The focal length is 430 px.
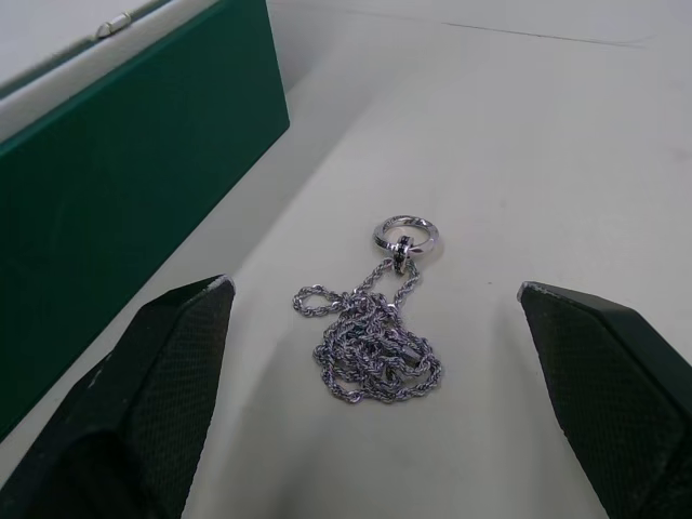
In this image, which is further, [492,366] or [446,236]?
[446,236]

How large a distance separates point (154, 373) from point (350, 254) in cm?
7.7

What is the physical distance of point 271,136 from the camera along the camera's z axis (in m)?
0.172

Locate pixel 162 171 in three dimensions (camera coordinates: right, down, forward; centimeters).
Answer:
(-5.6, -2.7, 12.6)

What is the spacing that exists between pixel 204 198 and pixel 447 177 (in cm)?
8.6

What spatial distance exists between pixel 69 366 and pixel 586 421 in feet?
0.410

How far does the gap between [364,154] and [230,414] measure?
10.5 cm

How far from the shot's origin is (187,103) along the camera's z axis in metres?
0.127

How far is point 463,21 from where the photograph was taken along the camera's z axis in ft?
0.746

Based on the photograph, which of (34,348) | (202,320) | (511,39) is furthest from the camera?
(511,39)

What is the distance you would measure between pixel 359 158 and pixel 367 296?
66mm

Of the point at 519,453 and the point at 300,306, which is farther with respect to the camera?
the point at 300,306

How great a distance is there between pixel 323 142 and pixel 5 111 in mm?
105

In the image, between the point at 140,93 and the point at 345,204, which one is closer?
the point at 140,93

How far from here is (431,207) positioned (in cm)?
14.1

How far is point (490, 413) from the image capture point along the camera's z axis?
0.315 ft

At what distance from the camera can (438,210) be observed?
0.459 feet

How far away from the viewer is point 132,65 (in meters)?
0.107

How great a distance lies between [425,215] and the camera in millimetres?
139

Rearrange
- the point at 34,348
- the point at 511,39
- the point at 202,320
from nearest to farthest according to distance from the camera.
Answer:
the point at 202,320
the point at 34,348
the point at 511,39

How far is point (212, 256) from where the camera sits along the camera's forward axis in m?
0.135

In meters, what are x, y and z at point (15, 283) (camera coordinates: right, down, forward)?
(-0.076, 0.005, 0.095)

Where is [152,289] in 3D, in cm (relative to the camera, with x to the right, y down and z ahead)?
(-6.0, 0.9, 13.0)
